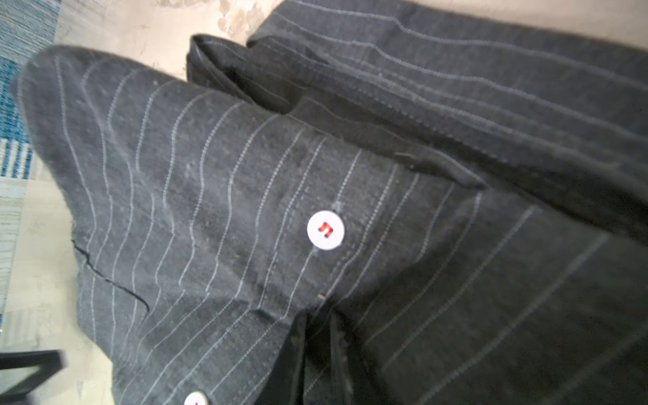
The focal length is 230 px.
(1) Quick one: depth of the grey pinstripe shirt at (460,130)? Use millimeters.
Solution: 93 millimeters
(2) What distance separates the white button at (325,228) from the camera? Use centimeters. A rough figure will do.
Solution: 9 centimeters
